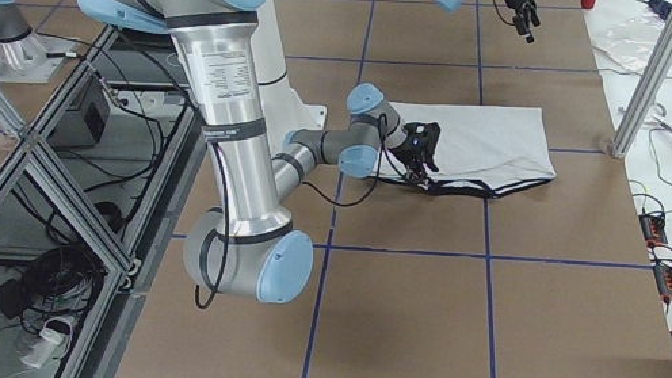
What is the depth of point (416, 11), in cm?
188.7
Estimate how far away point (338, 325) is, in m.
1.127
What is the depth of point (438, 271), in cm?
121.4
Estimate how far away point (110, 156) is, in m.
2.464
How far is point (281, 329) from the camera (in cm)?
112.0
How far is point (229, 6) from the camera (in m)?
0.608
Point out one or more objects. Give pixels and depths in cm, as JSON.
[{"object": "black power adapter", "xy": [11, 298], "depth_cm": 197.9}, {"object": "clear plastic sheet", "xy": [632, 37], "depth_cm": 197.2}, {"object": "aluminium frame rack", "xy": [73, 212], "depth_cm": 179.5}]
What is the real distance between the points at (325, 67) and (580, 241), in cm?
102.7
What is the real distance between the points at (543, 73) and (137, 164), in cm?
192.1
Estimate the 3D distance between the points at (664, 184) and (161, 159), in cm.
218.1
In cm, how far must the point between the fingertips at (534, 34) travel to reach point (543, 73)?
13.9
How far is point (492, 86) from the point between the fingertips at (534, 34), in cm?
19.6
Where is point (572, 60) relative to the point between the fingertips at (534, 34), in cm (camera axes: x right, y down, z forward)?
16.9, 2.5, 13.9
